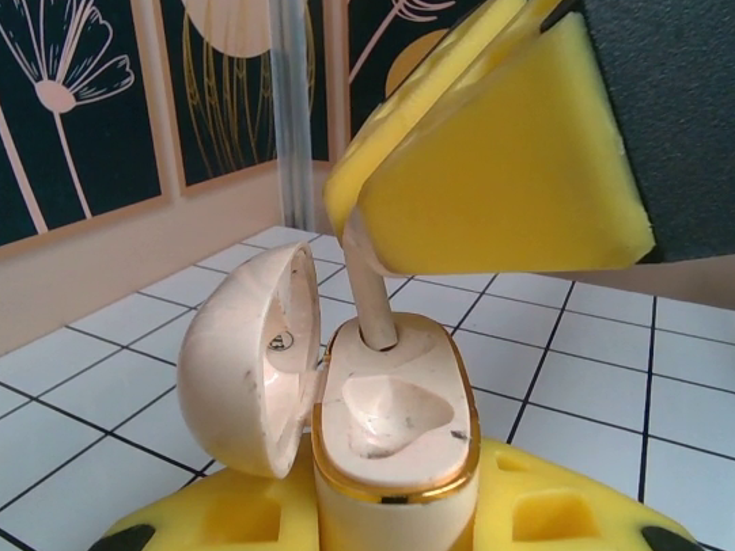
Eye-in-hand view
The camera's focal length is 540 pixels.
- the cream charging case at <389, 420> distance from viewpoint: 8 centimeters
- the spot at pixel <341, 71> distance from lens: 84 centimeters
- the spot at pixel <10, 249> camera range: 55 centimeters
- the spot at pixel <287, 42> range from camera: 84 centimeters
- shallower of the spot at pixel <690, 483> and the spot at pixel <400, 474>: The spot at pixel <400, 474>
